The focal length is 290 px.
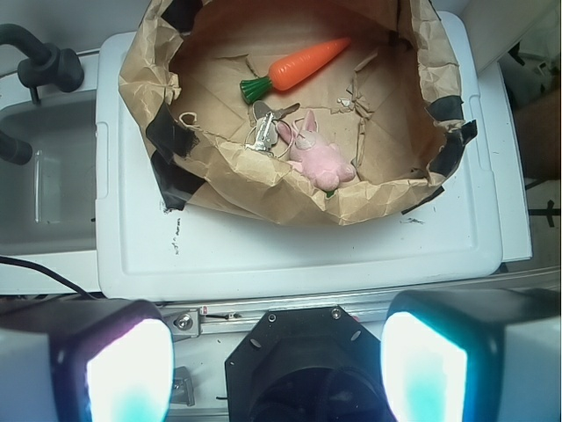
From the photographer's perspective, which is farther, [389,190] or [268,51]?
[268,51]

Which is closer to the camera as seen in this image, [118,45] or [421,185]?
[421,185]

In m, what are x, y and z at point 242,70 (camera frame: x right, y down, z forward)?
(-0.025, -0.151, 0.299)

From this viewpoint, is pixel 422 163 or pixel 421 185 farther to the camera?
pixel 422 163

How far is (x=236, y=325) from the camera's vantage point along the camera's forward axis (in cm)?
28.2

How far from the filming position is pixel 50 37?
0.31m

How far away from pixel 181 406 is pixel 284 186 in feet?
0.83

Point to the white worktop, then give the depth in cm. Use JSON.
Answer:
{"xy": [291, 245], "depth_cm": 28.5}

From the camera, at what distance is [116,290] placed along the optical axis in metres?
0.29

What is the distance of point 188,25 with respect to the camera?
21.9 centimetres

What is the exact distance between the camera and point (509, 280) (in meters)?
0.28

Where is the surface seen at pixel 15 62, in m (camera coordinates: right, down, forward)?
(-0.309, -0.187, 0.317)

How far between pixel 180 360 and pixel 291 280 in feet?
0.45

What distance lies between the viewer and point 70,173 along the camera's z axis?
1.118ft

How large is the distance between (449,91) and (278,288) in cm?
21.4

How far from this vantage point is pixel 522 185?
289 millimetres

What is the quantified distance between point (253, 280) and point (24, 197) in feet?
1.01

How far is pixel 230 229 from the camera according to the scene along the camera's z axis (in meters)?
0.29
